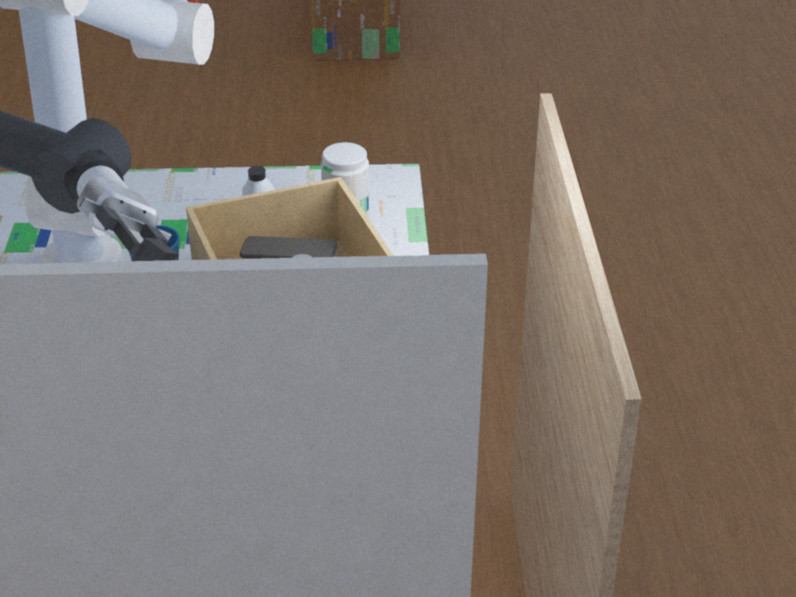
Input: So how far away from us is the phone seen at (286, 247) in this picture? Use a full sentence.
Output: The phone seen at (286, 247) has a depth from the camera of 6.8 feet.
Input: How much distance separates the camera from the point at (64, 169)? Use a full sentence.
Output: Measured from the camera, the point at (64, 169) is 5.6 feet away.
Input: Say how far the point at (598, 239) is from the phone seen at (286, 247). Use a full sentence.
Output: Between the point at (598, 239) and the phone seen at (286, 247), the distance is 6.2 feet.
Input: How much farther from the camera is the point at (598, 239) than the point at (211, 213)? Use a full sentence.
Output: In this image, the point at (598, 239) is behind the point at (211, 213) by roughly 5.6 feet.
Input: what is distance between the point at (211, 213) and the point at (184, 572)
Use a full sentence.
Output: Going straight from the point at (211, 213) to the point at (184, 572) covers 2.2 feet.
